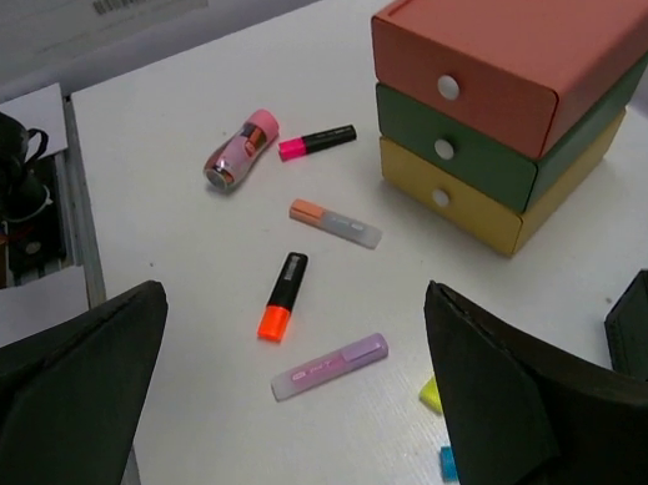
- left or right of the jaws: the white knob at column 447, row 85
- right
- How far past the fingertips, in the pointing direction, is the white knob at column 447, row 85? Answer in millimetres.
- around 286 millimetres
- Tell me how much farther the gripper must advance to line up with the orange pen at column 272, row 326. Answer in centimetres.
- around 17 centimetres
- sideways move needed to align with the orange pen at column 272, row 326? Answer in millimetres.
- 40 millimetres left
